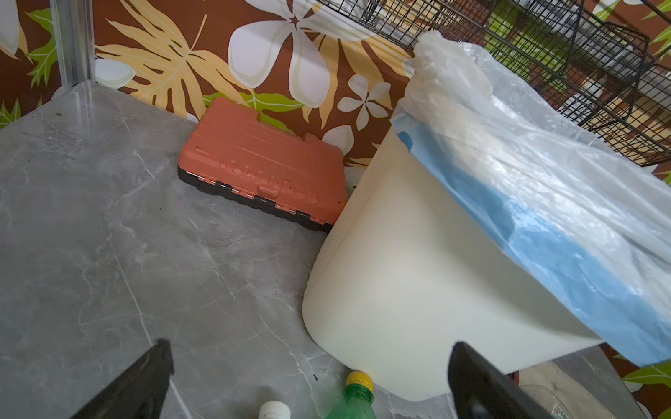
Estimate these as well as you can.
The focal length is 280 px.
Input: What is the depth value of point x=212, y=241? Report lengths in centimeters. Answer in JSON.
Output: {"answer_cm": 36.4}
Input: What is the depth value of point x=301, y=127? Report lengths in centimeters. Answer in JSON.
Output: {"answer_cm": 55.6}
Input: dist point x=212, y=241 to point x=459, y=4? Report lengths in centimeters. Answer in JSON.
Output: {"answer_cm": 48.4}
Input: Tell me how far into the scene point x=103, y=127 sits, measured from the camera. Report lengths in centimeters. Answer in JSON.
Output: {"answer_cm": 39.3}
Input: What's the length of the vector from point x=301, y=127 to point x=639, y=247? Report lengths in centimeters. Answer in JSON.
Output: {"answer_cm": 49.0}
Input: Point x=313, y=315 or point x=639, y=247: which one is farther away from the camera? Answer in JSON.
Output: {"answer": "point x=313, y=315"}
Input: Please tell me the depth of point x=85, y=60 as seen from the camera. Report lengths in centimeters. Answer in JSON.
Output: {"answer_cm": 43.3}
